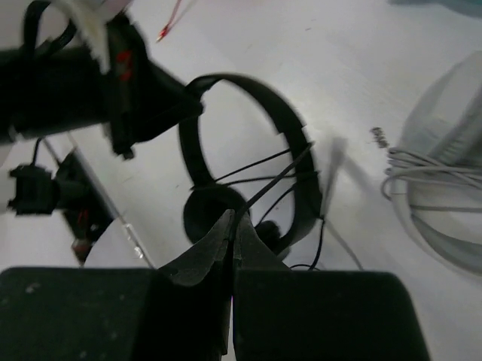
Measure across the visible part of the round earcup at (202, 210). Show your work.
Actual size ≈ 6.0 cm
Endpoints: (184, 225), (231, 188)
Size in pixels = √((231 − 184)² + (225 − 188)²) = 60 px
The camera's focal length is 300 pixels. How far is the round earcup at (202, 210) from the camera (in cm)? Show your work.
Depth = focal length × actual size ÷ size in pixels = 300 × 6.0 ÷ 60 = 30.0 cm
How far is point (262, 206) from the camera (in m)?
0.417
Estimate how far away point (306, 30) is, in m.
0.410
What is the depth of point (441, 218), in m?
0.318
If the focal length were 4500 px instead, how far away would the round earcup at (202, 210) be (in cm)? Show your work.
Depth = focal length × actual size ÷ size in pixels = 4500 × 6.0 ÷ 60 = 450.0 cm
